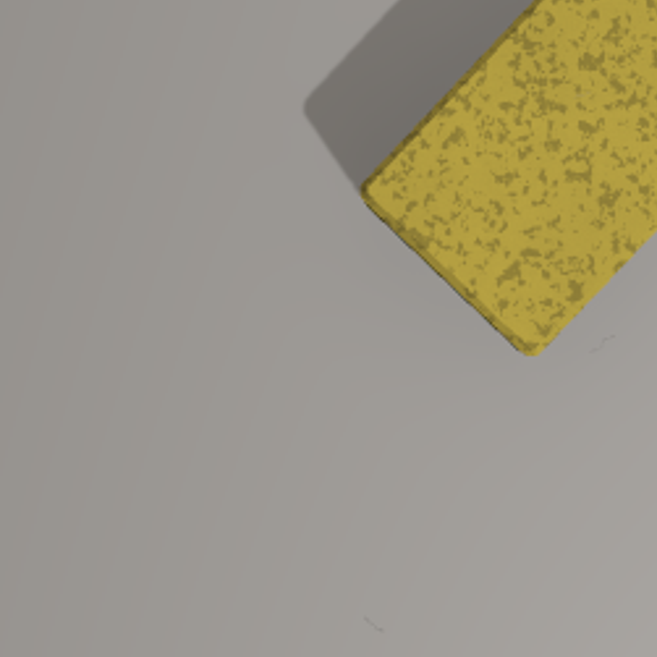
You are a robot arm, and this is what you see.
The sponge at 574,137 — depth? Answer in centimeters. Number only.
27.1

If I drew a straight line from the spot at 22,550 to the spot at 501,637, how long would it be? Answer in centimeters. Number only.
13.4

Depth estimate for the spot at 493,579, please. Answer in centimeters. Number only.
30.2

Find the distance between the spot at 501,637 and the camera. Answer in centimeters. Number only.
30.2

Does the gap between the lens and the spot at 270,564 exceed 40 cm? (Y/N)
N

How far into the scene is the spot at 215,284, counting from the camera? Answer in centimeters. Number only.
30.7

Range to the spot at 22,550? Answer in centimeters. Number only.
31.3

